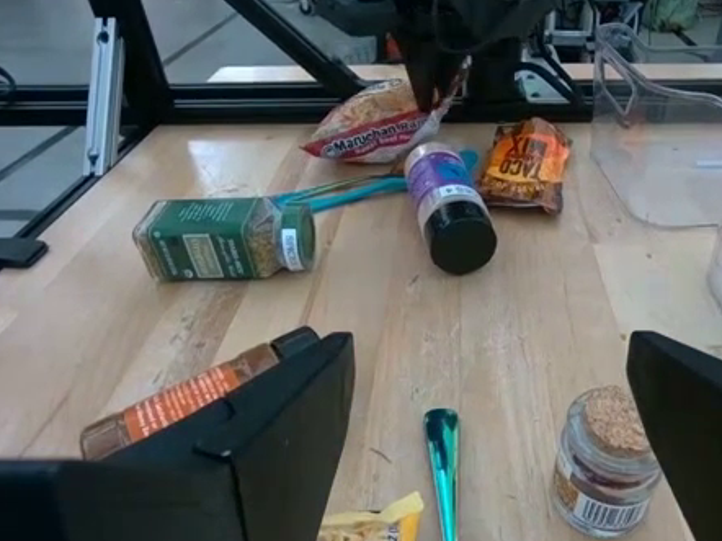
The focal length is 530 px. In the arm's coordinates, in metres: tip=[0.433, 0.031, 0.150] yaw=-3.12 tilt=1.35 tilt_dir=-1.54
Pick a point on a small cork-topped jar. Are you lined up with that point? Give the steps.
Small cork-topped jar: pixel (600, 456)
Where the gripper would land, going straight down: below the image
Offset right in the image ~ 0.044 m
Offset up in the image ~ 0.038 m
Image right, in the arm's axes = (cos(yaw), sin(yaw)) = (cos(-3.12), sin(-3.12)) = (-1.000, -0.022)
Image up, in the arm's axes = (-sin(yaw), cos(yaw)) = (0.022, -1.000)
Move = offset right * image right + offset up * image up = 0.044 * (-1.000, -0.022) + 0.038 * (0.022, -1.000) = (-0.043, -0.039) m
New position = tip + move = (0.433, 0.031) + (-0.043, -0.039) = (0.390, -0.008) m
Length of the move = sqrt((-0.043)**2 + (-0.039)**2) = 0.058 m
Lined up (within 0.02 m)? 0.058 >= 0.02, so no
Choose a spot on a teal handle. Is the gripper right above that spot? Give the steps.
Teal handle: pixel (440, 461)
Where the gripper would land, going straight down: below the image
Offset right in the image ~ -0.016 m
Offset up in the image ~ 0.066 m
Image right, in the arm's axes = (cos(yaw), sin(yaw)) = (cos(-3.12), sin(-3.12)) = (-1.000, -0.022)
Image up, in the arm's axes = (-sin(yaw), cos(yaw)) = (0.022, -1.000)
Move = offset right * image right + offset up * image up = -0.016 * (-1.000, -0.022) + 0.066 * (0.022, -1.000) = (0.017, -0.066) m
New position = tip + move = (0.433, 0.031) + (0.017, -0.066) = (0.450, -0.035) m
Length of the move = sqrt(0.017**2 + (-0.066)**2) = 0.068 m
Lined up (within 0.02 m)? 0.068 >= 0.02, so no
